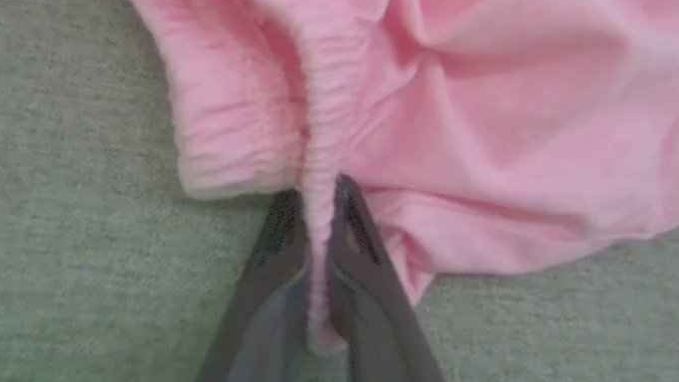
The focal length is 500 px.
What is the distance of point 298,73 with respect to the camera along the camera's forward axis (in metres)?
0.10

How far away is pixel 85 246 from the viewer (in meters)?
0.09

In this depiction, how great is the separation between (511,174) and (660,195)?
4.3cm

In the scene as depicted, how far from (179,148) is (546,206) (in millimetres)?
76

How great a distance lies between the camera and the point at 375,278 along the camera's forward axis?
8.1 centimetres

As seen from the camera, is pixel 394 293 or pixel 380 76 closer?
pixel 394 293

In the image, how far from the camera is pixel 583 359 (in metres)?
0.11

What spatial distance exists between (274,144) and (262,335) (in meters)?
0.04

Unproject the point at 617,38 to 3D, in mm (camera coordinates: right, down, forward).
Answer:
(60, -33, 108)

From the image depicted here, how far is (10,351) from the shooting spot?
0.249 feet

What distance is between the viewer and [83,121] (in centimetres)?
9.4

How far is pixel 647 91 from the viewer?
0.12 meters

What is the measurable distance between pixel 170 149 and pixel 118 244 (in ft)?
0.07

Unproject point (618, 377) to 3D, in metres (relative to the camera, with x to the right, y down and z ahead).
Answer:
(0.057, 0.038, 0.108)

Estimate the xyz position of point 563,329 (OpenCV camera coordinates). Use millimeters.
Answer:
(46, 29, 108)

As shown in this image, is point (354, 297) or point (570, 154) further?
point (570, 154)

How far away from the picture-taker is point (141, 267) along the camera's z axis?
0.09 metres

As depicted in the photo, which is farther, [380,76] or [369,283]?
[380,76]

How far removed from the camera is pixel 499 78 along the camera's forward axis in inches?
4.44

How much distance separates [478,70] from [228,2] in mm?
58

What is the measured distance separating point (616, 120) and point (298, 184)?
77 millimetres
